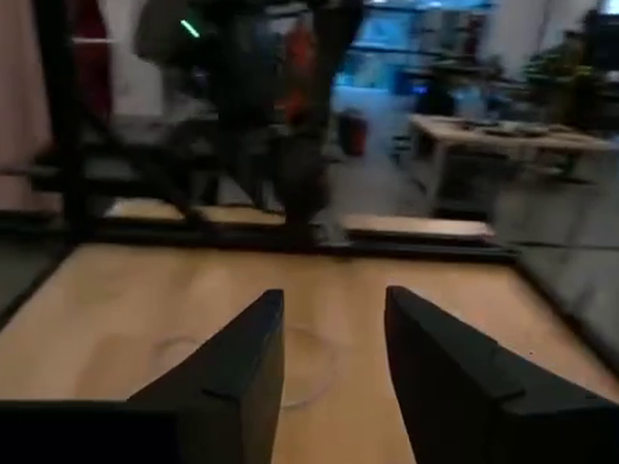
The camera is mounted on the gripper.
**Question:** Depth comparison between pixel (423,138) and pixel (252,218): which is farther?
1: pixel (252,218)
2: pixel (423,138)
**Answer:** 2: pixel (423,138)

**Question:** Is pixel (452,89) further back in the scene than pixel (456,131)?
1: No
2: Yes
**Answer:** 2: Yes

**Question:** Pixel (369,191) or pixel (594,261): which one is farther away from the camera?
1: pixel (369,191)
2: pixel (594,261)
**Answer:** 1: pixel (369,191)

